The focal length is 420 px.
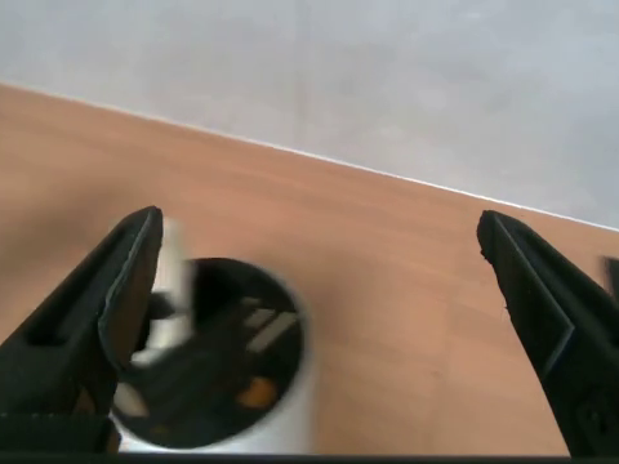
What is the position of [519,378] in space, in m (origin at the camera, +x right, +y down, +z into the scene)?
(0.239, 0.167, 0.488)

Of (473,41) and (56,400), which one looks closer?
(56,400)

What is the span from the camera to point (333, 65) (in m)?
0.65

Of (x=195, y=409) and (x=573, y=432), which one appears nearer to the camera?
(x=573, y=432)

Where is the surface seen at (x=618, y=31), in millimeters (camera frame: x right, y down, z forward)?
(360, -235, 502)

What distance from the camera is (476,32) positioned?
1.814 feet

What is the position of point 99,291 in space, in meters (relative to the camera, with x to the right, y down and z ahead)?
(-0.045, 0.013, 0.088)

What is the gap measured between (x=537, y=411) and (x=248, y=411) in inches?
13.95

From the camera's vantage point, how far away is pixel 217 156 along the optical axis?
797 millimetres

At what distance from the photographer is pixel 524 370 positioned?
19.48 inches

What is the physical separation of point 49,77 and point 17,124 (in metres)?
0.12

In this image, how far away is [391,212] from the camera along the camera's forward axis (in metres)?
0.70

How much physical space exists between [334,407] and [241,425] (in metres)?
0.22

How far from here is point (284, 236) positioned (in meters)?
0.65

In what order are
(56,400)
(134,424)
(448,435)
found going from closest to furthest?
(56,400) < (134,424) < (448,435)

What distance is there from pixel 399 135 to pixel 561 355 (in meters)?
0.63

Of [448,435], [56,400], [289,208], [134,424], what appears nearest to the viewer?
[56,400]

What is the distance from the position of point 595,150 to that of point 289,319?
53.3 cm

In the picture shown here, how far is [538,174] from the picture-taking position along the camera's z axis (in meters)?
0.65

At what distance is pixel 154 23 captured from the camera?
2.344 ft

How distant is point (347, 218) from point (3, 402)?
0.64m

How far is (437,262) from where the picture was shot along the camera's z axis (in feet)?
2.05

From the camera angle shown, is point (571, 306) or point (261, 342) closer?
point (571, 306)
